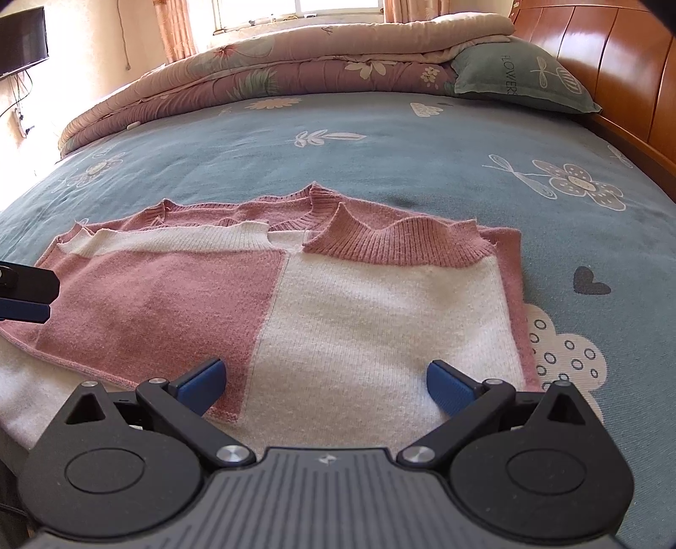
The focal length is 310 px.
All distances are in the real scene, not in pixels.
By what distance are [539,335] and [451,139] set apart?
375 millimetres

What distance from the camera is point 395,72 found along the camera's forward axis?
725mm

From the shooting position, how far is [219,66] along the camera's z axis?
30.70 inches

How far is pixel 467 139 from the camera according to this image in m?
0.429

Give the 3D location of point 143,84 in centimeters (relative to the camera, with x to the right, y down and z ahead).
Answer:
(-68.3, -76.4, 82.8)

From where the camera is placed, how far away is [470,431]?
0.209 ft

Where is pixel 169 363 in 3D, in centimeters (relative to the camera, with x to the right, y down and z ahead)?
(-9.1, 4.2, 16.1)

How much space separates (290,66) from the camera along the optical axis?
769mm

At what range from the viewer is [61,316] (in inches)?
7.54

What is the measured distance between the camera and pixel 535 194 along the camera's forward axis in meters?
0.301

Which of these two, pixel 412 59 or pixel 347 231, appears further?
pixel 412 59

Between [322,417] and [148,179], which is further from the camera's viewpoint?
[148,179]

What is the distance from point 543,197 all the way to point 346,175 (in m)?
0.240

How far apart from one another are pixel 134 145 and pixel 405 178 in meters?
0.702

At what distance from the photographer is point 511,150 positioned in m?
0.401

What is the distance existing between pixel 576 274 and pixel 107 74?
9.360 feet

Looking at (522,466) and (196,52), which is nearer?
(522,466)

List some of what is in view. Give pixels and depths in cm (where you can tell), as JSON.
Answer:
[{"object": "bed", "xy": [380, 139], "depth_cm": 43.2}, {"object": "television", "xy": [21, 40]}]
